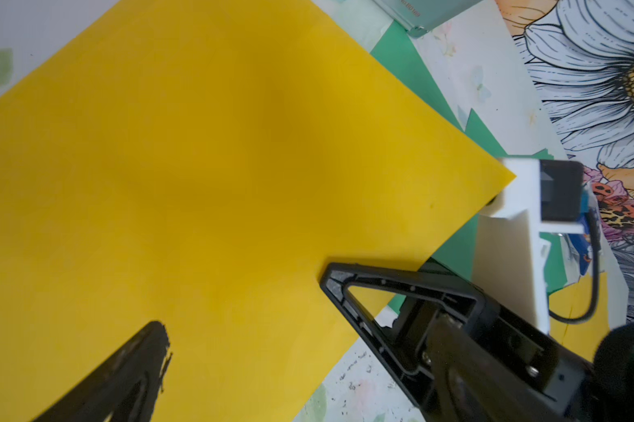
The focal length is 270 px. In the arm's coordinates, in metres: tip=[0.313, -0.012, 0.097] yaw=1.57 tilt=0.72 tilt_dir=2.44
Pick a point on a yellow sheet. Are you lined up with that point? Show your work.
Yellow sheet: at (210, 152)
Where the gripper would land if lowered vertically: (238, 282)
Gap right in the image ≈ -0.015 m
Gap up in the image ≈ 0.072 m
Image right, in the arm's axes = (cos(yaw), sin(yaw)) = (cos(1.57), sin(1.57)) = (0.001, 1.000)
Image up, in the arm's axes = (-sin(yaw), cos(yaw)) = (-1.000, 0.001)
Move = gap right × image right + gap up × image up = -0.015 × (0.001, 1.000) + 0.072 × (-1.000, 0.001) = (-0.072, -0.015) m
Goal = tip + move = (0.313, -0.012) + (-0.072, -0.015) = (0.241, -0.027) m
Distance to move = √((-0.072)² + (-0.015)²) = 0.074 m
Lined up (within 0.02 m)? 0.074 ≥ 0.02, so no
